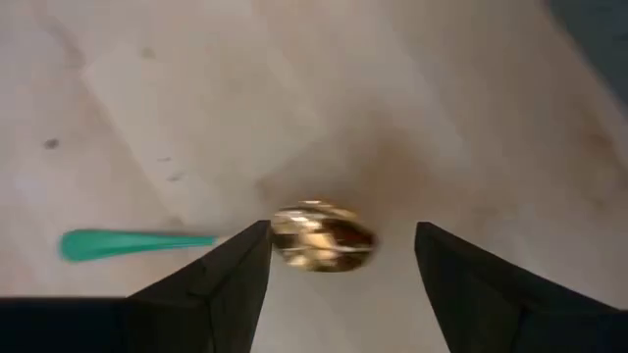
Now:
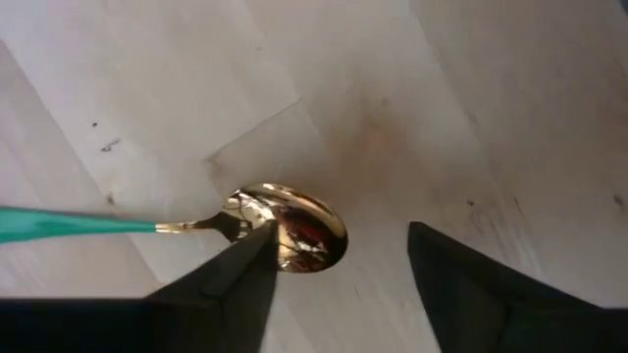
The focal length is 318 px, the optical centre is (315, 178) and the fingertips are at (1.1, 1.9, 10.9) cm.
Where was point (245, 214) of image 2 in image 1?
[291, 227]
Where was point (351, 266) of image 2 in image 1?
[382, 264]
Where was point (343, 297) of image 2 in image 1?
[375, 293]
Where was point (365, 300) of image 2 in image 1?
[395, 294]
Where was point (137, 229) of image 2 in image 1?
[198, 244]
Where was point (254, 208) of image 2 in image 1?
[299, 221]
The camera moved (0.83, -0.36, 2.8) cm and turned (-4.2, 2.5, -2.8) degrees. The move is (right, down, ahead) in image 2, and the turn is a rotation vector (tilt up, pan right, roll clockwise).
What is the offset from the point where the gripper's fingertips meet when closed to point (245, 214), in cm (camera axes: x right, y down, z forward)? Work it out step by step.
Same point in image 1: (291, 227)
Lens distortion: small
Without the rotation = (291, 227) rotated by (4.2, -2.5, 2.8) degrees = (275, 202)
Shift in x = 275 − 245 = 30 px
Pixels from centre = 275 − 315 = -40 px
Depth = (focal length × move right − pixels from centre × move ahead) / shift = (318 × 0.83 − (-40) × 2.8) / 30 = (263.94 − (-112)) / 30 = 375.94 / 30 = 12.5 cm
Right of the camera = (x − centre x) × depth / focal length = (245 − 315) × 12.5 / 318 = -2.8 cm
Down from the camera = (y − centre y) × depth / focal length = (214 − 178) × 12.5 / 318 = 1.4 cm
Offset = (right, down, depth) − fingertips = (-2.8, 1.4, 12.5) − (1.1, 1.9, 10.9) = (-3.9, -0.5, 1.6) cm
If I closed now, would that point be between the fingertips? no
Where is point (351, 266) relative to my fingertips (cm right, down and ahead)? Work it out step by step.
Same point in image 1: (382, 264)
Lens distortion: small
Without the rotation = (382, 264) rotated by (4.2, -2.5, 2.8) degrees = (363, 242)
Shift in y = 242 − 266 = -24 px
Pixels from centre = 242 − 178 = 64 px
Depth = (focal length × move down − pixels from centre × move ahead) / shift = (318 × (-0.36) − 64 × 2.8) / (-24) = (-114.48 − 179.2) / (-24) = -293.68 / (-24) = 12.2 cm
Right of the camera = (x − centre x) × depth / focal length = (351 − 315) × 12.2 / 318 = 1.4 cm
Down from the camera = (y − centre y) × depth / focal length = (266 − 178) × 12.2 / 318 = 3.4 cm
Offset = (right, down, depth) − fingertips = (1.4, 3.4, 12.2) − (1.1, 1.9, 10.9) = (0.3, 1.5, 1.3) cm
If I closed now, would that point be between the fingertips? no
